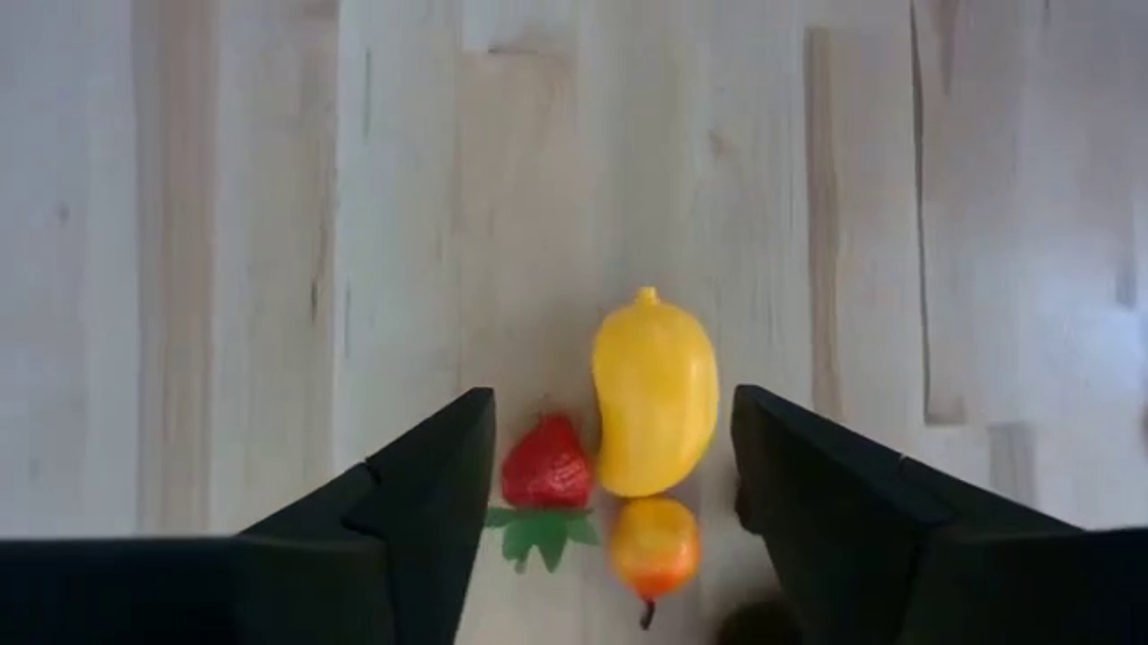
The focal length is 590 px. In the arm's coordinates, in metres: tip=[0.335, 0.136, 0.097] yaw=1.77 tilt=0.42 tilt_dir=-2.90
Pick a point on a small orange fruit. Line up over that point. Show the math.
Small orange fruit: pixel (655, 541)
Spot straight below the gripper: (607, 394)
Gap right in the picture ≈ 0.017 m
Gap up in the picture ≈ -0.049 m
Picture right, in the arm's axes = (cos(yaw), sin(yaw)) = (cos(1.77), sin(1.77)) = (-0.198, 0.980)
Picture up, in the arm's axes = (-sin(yaw), cos(yaw)) = (-0.980, -0.198)
Move = gap right × picture right + gap up × picture up = 0.017 × (-0.198, 0.980) + (-0.049) × (-0.980, -0.198) = (0.045, 0.026) m
New position = tip + move = (0.335, 0.136) + (0.045, 0.026) = (0.380, 0.162) m
Distance to move = √(0.045² + 0.026²) = 0.052 m
Lined up to begin with (within 0.02 m)? 0.052 ≥ 0.02, so no
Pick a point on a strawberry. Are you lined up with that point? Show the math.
Strawberry: pixel (547, 468)
Spot straight below the gripper: (607, 394)
Gap right in the picture ≈ -0.019 m
Gap up in the picture ≈ -0.025 m
Picture right, in the arm's axes = (cos(yaw), sin(yaw)) = (cos(1.77), sin(1.77)) = (-0.198, 0.980)
Picture up, in the arm's axes = (-sin(yaw), cos(yaw)) = (-0.980, -0.198)
Move = gap right × picture right + gap up × picture up = -0.019 × (-0.198, 0.980) + (-0.025) × (-0.980, -0.198) = (0.028, -0.014) m
New position = tip + move = (0.335, 0.136) + (0.028, -0.014) = (0.363, 0.122) m
Distance to move = √(0.028² + (-0.014)²) = 0.031 m
Lined up (within 0.02 m)? 0.031 ≥ 0.02, so no
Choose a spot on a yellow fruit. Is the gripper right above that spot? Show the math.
Yellow fruit: pixel (655, 395)
Spot straight below the gripper: (607, 394)
Gap right in the picture ≈ 0.015 m
Gap up in the picture ≈ 0.000 m
Picture right, in the arm's axes = (cos(yaw), sin(yaw)) = (cos(1.77), sin(1.77)) = (-0.198, 0.980)
Picture up, in the arm's axes = (-sin(yaw), cos(yaw)) = (-0.980, -0.198)
Move = gap right × picture right + gap up × picture up = 0.015 × (-0.198, 0.980) + 0.000 × (-0.980, -0.198) = (-0.003, 0.015) m
New position = tip + move = (0.335, 0.136) + (-0.003, 0.015) = (0.332, 0.151) m
Distance to move = √((-0.003)² + 0.015²) = 0.015 m
Lined up (within 0.02 m)? 0.015 < 0.02, so yes
